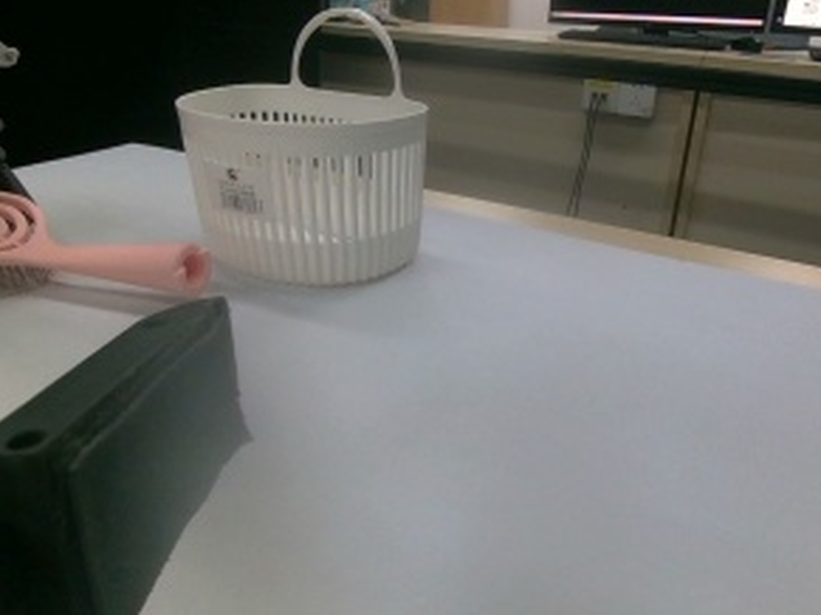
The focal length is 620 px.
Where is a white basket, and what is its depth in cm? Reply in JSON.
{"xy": [306, 156], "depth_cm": 33.4}
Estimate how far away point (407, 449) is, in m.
0.248
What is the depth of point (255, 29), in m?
1.402
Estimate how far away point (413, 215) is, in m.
0.396
